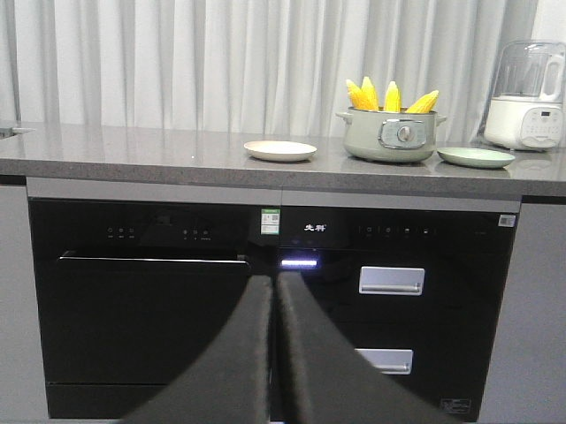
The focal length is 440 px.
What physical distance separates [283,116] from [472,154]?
0.65 meters

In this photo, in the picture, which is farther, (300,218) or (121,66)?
(121,66)

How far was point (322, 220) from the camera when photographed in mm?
1063

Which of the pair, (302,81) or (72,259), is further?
(302,81)

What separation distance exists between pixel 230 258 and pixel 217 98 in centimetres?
72.8

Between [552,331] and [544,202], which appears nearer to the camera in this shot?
[544,202]

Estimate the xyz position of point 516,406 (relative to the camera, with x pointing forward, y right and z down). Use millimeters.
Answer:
(1233, 674, 604)

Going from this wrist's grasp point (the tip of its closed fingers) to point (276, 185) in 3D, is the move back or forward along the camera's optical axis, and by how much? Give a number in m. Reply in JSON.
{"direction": "forward", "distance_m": 0.905}

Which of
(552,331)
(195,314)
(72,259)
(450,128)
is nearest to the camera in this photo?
(72,259)

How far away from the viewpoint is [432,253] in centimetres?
110.0

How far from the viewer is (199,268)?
1.06 metres

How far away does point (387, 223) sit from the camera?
107.2 cm

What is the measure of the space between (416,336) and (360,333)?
152mm

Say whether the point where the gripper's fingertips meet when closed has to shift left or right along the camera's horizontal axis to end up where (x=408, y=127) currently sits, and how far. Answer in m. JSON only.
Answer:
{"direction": "right", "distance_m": 0.329}

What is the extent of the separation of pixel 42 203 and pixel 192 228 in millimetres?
345

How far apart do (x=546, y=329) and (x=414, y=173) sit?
57.5 cm

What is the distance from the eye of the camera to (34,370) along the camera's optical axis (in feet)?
3.65

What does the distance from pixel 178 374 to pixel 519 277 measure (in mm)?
910

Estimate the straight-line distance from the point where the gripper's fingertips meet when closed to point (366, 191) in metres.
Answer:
0.95

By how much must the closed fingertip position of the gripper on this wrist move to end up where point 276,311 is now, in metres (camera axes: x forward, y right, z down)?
(0.004, 0.000, 0.004)

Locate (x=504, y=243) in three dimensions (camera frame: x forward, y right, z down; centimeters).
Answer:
(110.2, 57.2, 12.9)

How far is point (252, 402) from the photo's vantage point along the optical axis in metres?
0.07

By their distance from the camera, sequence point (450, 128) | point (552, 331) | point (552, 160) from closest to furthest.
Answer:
1. point (552, 331)
2. point (552, 160)
3. point (450, 128)

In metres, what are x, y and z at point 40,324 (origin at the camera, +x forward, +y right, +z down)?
(1.083, -0.580, 0.328)

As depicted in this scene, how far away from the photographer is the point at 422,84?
1583mm

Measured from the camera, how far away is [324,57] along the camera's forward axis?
155.7 centimetres

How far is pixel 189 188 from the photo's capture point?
3.354 feet
